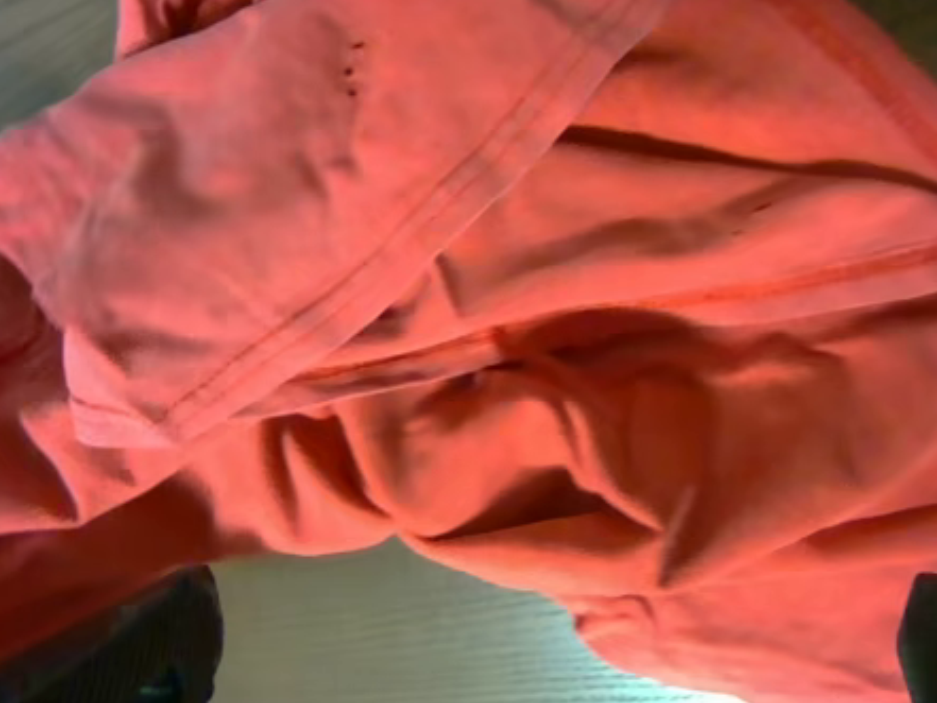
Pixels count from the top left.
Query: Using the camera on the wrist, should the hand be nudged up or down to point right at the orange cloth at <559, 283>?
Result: Up
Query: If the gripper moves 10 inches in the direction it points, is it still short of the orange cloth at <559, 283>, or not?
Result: No
